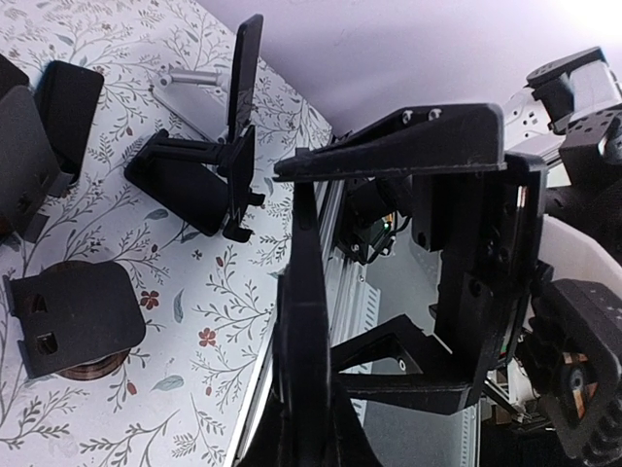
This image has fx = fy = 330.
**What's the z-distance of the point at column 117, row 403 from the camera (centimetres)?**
It's roughly 20.0 cm from the lens.

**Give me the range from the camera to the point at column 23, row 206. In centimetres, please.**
Somewhere near 18.0 cm.

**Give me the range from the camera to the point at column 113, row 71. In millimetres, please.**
That's 311 mm.

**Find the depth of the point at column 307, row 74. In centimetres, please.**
The camera is 60.3 cm from the point at column 307, row 74.

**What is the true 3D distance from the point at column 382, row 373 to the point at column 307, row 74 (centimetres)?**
It comes to 54.5 cm.

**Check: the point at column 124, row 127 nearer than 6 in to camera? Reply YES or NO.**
NO

